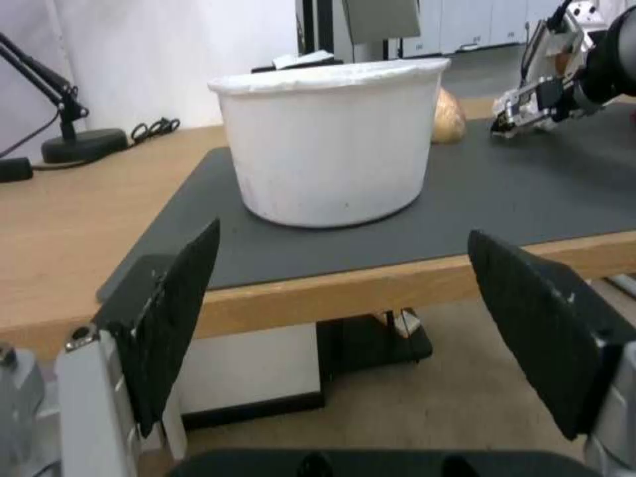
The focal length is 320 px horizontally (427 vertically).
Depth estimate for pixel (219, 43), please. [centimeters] 77.0 cm.
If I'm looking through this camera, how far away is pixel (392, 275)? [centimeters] 23.2 cm.
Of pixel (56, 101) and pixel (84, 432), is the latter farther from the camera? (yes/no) No.
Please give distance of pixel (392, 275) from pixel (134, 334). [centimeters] 18.5 cm.
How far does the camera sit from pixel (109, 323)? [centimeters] 7.6 cm.
